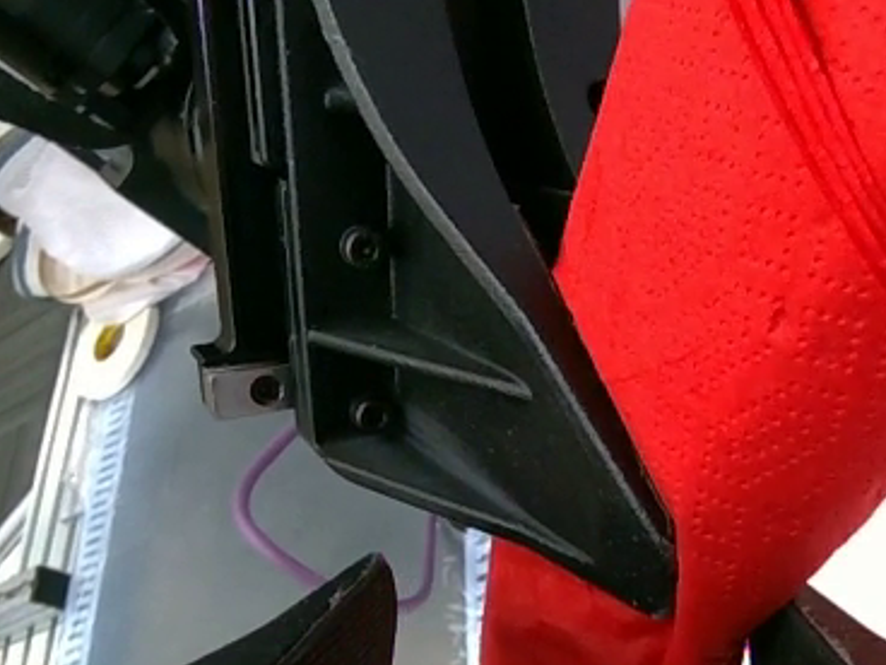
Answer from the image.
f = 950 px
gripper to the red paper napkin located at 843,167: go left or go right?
right
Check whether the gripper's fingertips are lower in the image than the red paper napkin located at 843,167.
yes
